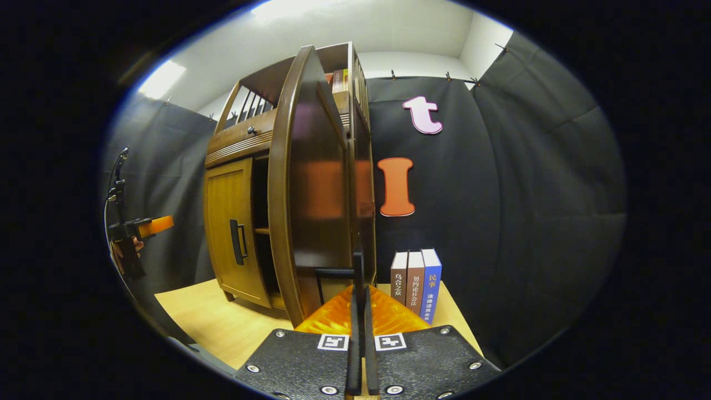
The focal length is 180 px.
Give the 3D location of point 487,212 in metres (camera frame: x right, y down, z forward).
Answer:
(0.642, 0.045, 0.699)

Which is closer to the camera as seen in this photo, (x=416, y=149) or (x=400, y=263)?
(x=400, y=263)

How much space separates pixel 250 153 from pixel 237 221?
9.13 inches

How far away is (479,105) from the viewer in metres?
0.690

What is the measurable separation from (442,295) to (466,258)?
26.8 cm

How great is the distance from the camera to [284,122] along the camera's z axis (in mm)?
95

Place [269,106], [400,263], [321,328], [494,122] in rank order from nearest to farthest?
[321,328] < [400,263] < [494,122] < [269,106]

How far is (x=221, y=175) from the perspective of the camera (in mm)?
456

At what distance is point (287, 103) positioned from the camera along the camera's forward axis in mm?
96

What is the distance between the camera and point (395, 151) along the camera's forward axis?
819mm

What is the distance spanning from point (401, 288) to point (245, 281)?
1.583ft

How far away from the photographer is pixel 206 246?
47.4cm

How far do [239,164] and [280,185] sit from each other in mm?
481

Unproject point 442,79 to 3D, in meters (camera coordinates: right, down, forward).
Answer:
(0.553, -0.908, 0.765)

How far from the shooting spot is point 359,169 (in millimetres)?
417

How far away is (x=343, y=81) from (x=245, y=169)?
0.494 metres

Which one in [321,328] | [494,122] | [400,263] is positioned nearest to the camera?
[321,328]

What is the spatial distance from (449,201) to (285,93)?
2.700ft

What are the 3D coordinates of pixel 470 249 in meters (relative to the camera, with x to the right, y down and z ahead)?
(0.559, 0.249, 0.720)

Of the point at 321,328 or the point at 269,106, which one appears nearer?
the point at 321,328

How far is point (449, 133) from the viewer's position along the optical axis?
757 mm

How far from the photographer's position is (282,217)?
0.094 metres
